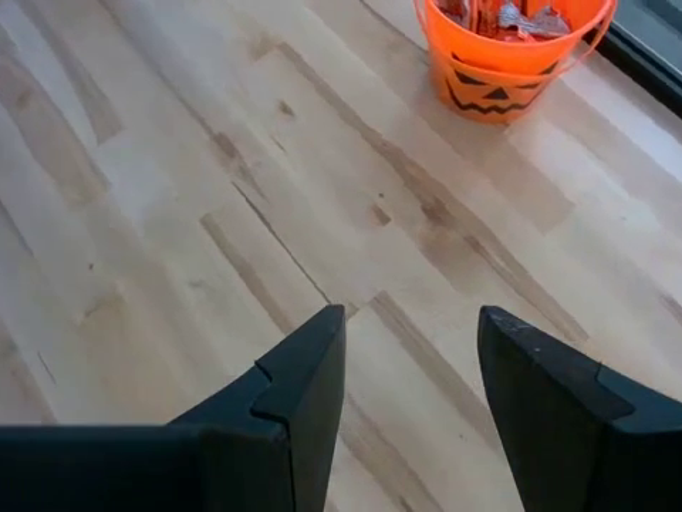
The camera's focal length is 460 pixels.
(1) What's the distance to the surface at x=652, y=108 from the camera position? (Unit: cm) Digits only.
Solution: 40.8
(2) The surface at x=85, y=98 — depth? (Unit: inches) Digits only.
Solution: 19.0
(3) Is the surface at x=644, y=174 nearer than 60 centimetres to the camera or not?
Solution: yes
